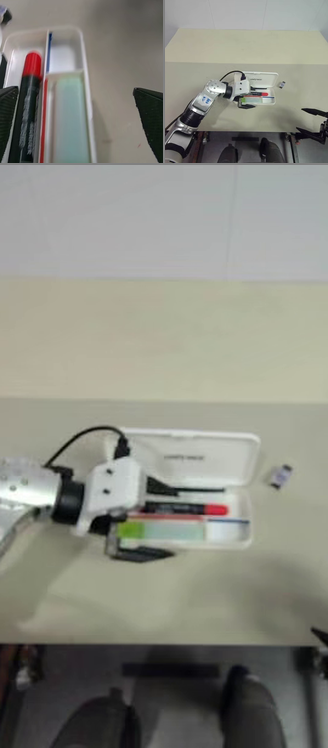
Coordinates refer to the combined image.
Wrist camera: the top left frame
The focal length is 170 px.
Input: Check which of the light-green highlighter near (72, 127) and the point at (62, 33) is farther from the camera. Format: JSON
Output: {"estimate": "point at (62, 33)"}
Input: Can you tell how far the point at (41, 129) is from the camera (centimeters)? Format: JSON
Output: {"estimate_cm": 14.2}
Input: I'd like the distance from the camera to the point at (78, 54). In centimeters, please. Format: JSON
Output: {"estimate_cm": 19.1}
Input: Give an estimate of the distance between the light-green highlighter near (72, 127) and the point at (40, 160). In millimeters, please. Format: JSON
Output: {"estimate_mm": 36}
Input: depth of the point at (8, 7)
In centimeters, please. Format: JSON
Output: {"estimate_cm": 26.2}
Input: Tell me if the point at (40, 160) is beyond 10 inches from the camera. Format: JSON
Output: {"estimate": false}
